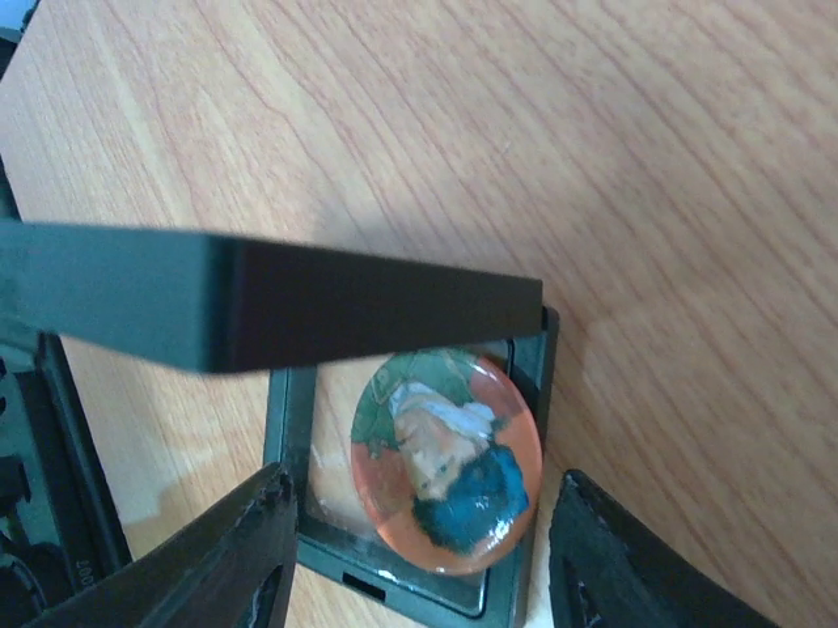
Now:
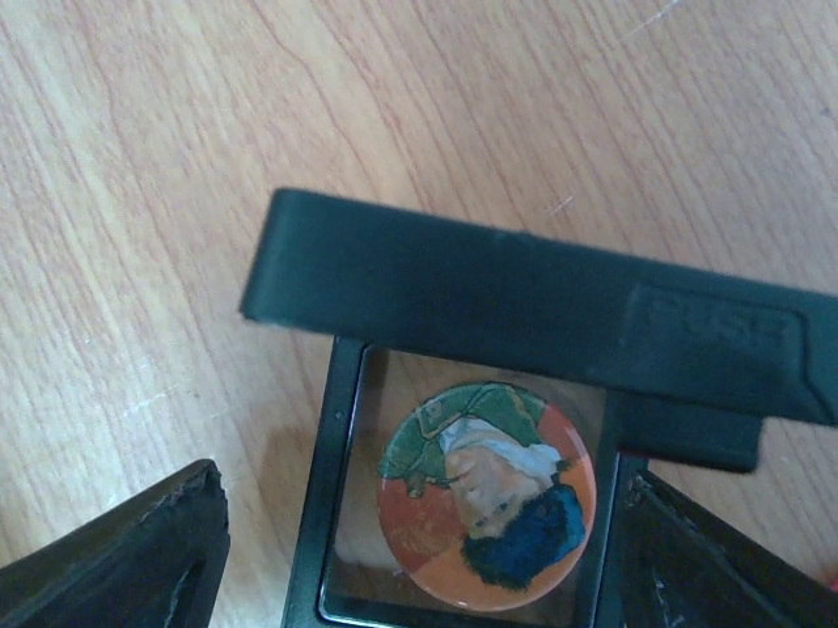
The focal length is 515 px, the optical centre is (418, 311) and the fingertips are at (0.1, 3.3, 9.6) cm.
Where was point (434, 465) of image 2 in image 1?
[386, 429]
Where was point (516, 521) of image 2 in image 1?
[456, 484]
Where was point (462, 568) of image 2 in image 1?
[414, 527]
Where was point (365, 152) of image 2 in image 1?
[331, 170]
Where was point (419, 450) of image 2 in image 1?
[374, 415]
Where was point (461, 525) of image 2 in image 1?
[410, 486]
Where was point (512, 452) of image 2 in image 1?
[448, 412]
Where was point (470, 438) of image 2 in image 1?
[412, 402]
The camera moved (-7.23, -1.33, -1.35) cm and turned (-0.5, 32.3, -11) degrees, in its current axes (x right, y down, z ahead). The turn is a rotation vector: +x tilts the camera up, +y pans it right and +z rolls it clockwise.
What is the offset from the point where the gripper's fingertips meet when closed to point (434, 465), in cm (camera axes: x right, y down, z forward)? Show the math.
Same point in image 1: (386, 429)
Lens distortion: small
Corrected for the turn = (386, 429) rotated by (0.5, -32.3, 11) degrees = (18, 409)
Parallax in x = 18 - 434 = -416 px
Pixels from centre = 18 - 418 = -400 px
Depth = (focal length * move right - pixels from centre * move ahead) / parallax = (515 * (-7.23) - (-400) * (-1.35)) / (-416) = (-3723.45 - 540) / (-416) = -4263.45 / (-416) = 10.2 cm
Right of the camera = (x - centre x) * depth / focal length = (434 - 418) * 10.2 / 515 = 0.3 cm
Down from the camera = (y - centre y) * depth / focal length = (465 - 311) * 10.2 / 515 = 3.1 cm
Offset = (right, down, depth) - fingertips = (0.3, 3.1, 10.2) - (0.1, 3.3, 9.6) = (0.2, -0.2, 0.6) cm
Would the fingertips close on that exact spot? maybe
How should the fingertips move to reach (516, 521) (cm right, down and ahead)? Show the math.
Same point in image 1: (456, 484)
Lens distortion: small
Corrected for the turn = (456, 484) rotated by (0.5, -32.3, 11) degrees = (104, 478)
Parallax in x = 104 - 516 = -412 px
Pixels from centre = 104 - 418 = -314 px
Depth = (focal length * move right - pixels from centre * move ahead) / parallax = (515 * (-7.23) - (-314) * (-1.35)) / (-412) = (-3723.45 - 423.9) / (-412) = -4147.35 / (-412) = 10.1 cm
Right of the camera = (x - centre x) * depth / focal length = (516 - 418) * 10.1 / 515 = 1.9 cm
Down from the camera = (y - centre y) * depth / focal length = (521 - 311) * 10.1 / 515 = 4.1 cm
Offset = (right, down, depth) - fingertips = (1.9, 4.1, 10.1) - (0.1, 3.3, 9.6) = (1.8, 0.8, 0.5) cm
Would the fingertips close on that exact spot? yes
